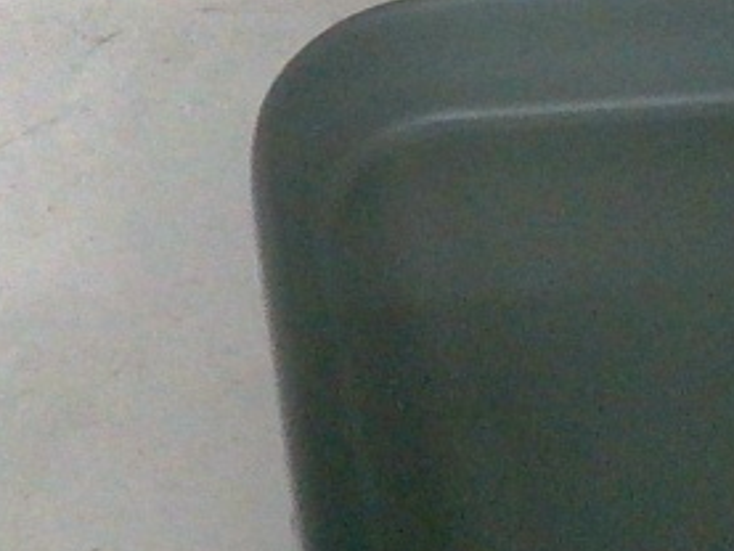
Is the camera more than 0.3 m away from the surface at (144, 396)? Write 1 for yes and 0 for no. 0
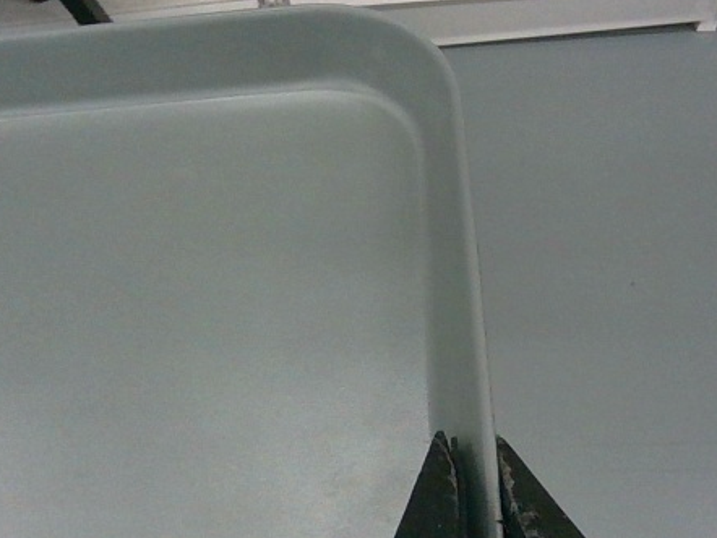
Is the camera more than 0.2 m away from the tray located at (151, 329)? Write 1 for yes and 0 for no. 0
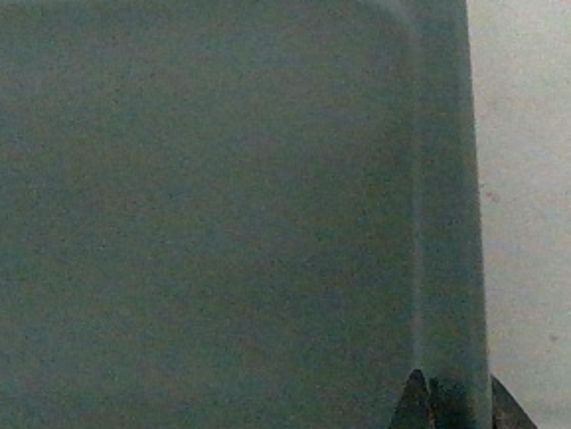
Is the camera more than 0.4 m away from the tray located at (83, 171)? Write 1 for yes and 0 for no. 0
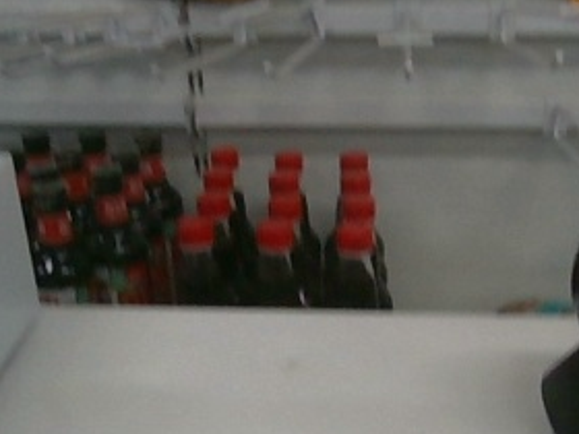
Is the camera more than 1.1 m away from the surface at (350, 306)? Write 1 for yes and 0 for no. 0
